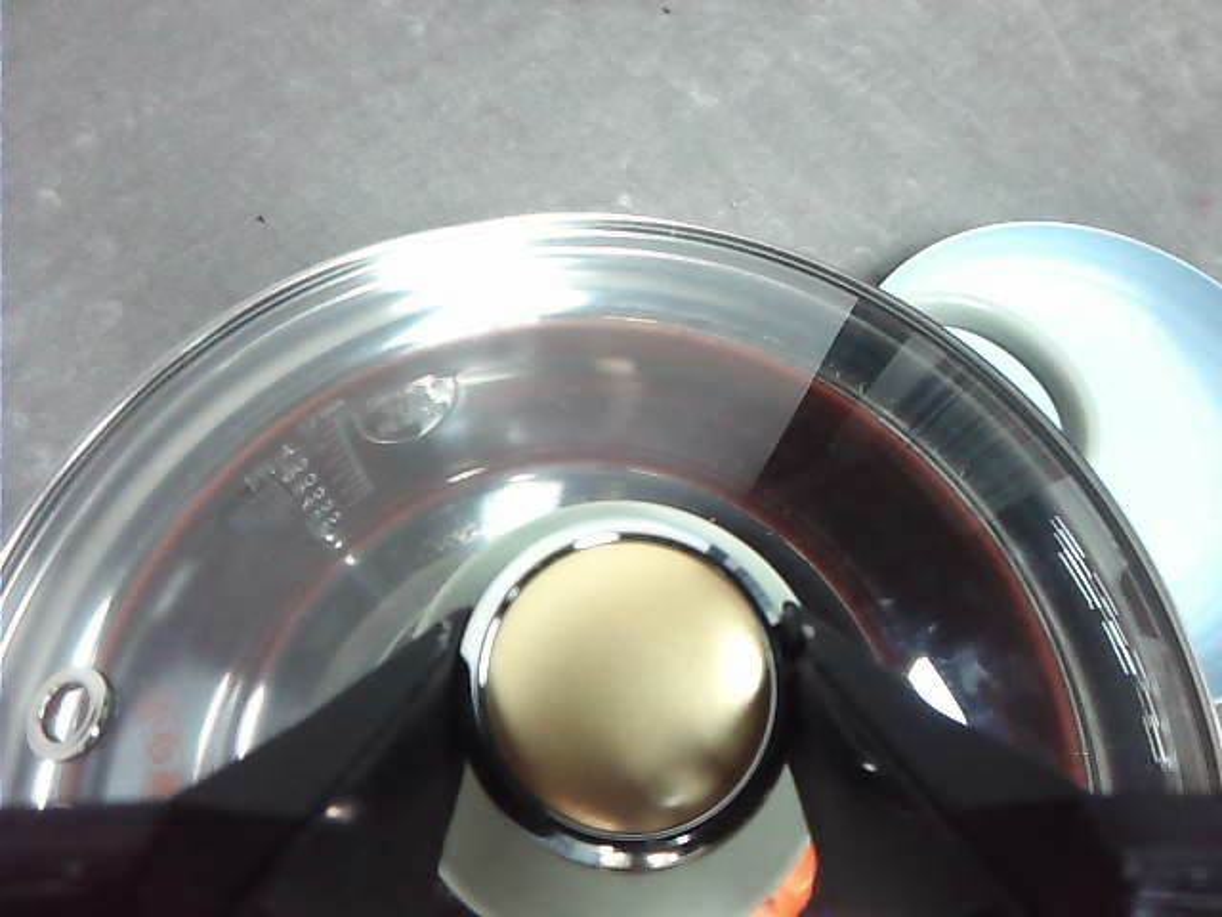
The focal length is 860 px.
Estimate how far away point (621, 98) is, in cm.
42.5
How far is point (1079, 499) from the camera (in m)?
0.19
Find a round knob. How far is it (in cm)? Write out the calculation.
Location: (631, 688)
Opposite edges: (630, 541), (630, 833)
Span in the image = 833 − 541 = 292 px
True span ≈ 3.5 cm
Distance from the camera = focal length × true span / span in the image = 860 × 3.5 / 292 = 10.3 cm
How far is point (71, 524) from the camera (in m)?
0.18
